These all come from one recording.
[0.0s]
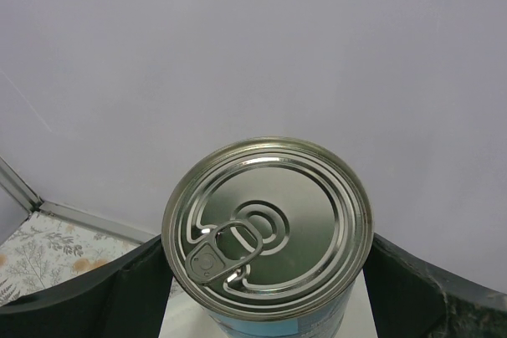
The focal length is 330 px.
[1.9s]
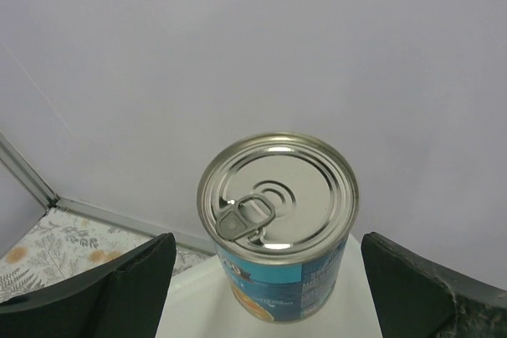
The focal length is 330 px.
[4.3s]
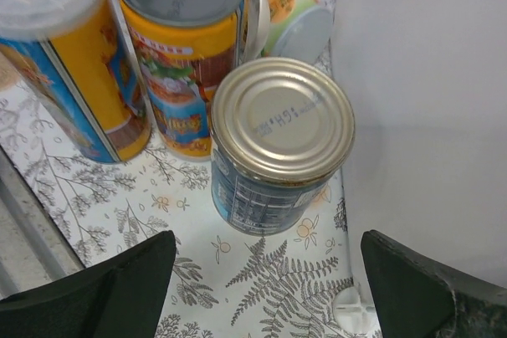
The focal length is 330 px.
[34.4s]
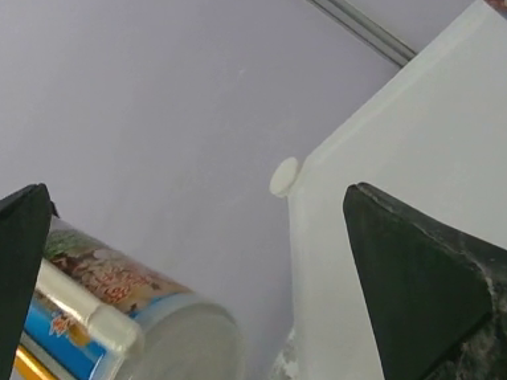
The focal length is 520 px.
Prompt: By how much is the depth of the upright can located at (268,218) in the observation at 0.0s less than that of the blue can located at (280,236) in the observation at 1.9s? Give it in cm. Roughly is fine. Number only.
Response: 3

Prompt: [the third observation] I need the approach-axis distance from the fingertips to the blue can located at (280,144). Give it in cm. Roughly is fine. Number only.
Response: 6

